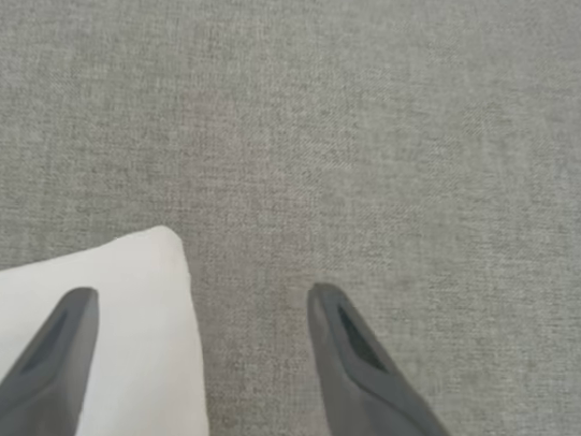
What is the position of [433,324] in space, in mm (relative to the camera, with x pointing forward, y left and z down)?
(150, -39, 30)

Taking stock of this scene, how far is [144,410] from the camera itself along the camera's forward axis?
4.96 inches

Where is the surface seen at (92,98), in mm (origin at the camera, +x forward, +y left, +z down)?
(151, 57, -35)

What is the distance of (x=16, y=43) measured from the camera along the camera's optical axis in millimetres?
153

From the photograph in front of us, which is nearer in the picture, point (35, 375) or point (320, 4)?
point (35, 375)

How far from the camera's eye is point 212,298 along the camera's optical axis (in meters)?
0.137

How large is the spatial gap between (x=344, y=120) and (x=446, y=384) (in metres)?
0.082

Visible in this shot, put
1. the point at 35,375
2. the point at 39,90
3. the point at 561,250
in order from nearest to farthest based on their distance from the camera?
the point at 35,375 → the point at 39,90 → the point at 561,250

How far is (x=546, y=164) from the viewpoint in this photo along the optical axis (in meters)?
0.180

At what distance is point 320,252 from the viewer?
149 mm

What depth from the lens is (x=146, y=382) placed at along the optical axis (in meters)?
0.128

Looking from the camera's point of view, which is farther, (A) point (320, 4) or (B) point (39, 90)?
(A) point (320, 4)

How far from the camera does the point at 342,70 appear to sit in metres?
0.176

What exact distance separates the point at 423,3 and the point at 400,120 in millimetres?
50

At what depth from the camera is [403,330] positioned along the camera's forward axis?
0.147 meters

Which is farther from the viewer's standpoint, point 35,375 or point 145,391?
point 145,391

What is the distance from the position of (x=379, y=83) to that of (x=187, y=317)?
0.097 metres

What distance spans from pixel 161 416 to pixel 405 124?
0.371ft

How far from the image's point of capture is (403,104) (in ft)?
0.578

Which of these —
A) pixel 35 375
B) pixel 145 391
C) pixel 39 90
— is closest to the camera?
pixel 35 375

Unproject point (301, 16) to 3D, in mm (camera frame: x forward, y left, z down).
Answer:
(181, -3, -64)

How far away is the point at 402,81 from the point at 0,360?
14.4 centimetres

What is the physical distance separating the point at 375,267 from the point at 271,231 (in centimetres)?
3.1
